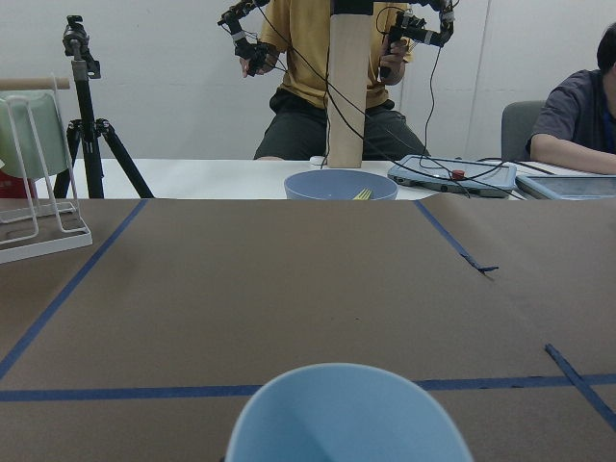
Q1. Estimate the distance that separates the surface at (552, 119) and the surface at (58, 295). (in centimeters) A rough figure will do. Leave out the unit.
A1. 152

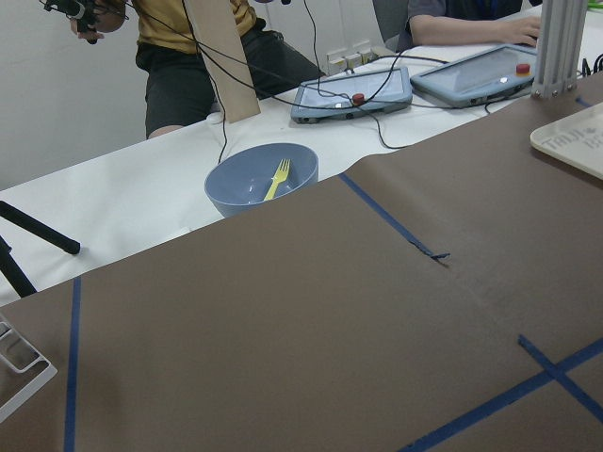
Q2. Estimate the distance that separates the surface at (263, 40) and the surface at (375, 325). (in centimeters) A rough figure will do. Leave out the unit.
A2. 123

